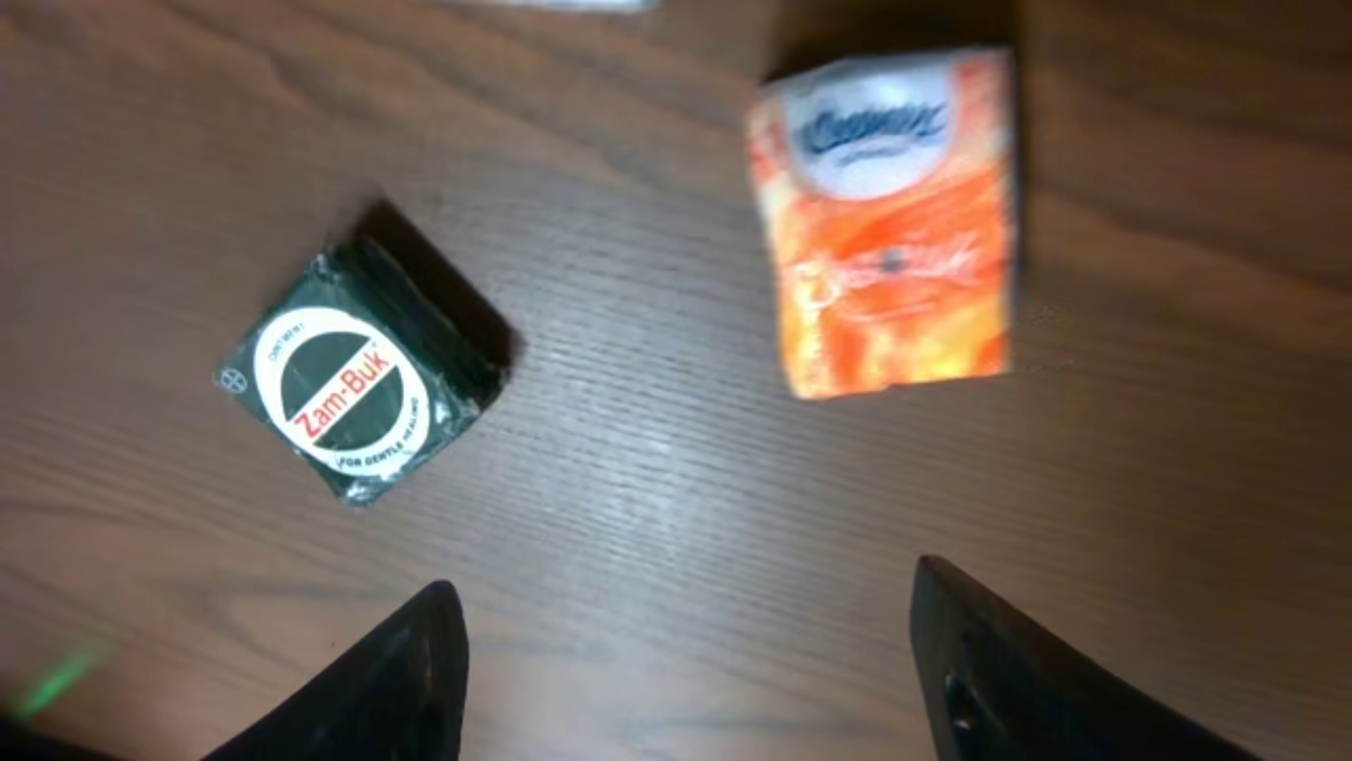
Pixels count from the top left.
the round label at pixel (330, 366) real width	0.055 metres
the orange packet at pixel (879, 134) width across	0.054 metres
